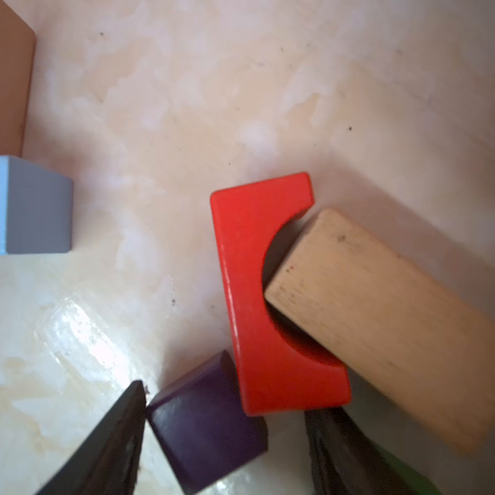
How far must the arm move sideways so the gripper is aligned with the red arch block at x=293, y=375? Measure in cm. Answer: Roughly 1.8 centimetres right for the red arch block at x=293, y=375.
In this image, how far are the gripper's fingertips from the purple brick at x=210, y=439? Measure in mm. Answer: Estimated at 14 millimetres.
